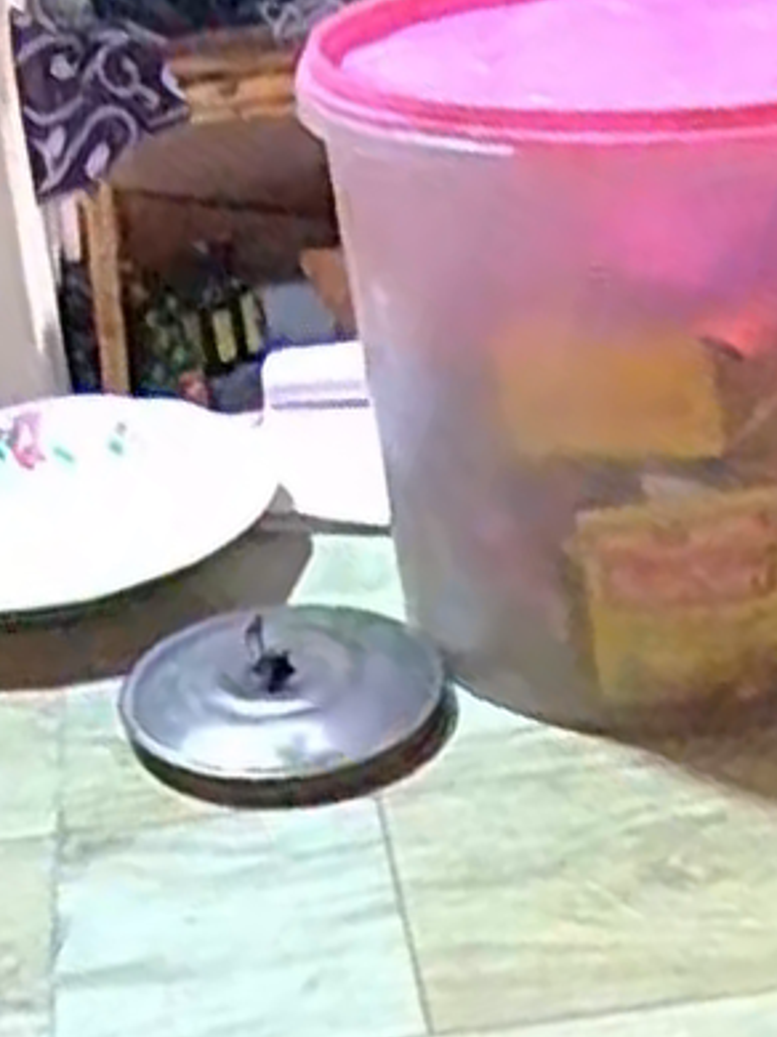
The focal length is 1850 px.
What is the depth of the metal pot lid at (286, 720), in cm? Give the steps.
Opposite edges: (121, 724), (450, 682)
Actual size ~ 12.5 cm
Apparent size = sqrt((450 - 121)**2 + (724 - 682)**2) = 332 px
Distance from the camera = focal length * actual size / apparent size = 1850 * 12.5 / 332 = 69.7 cm
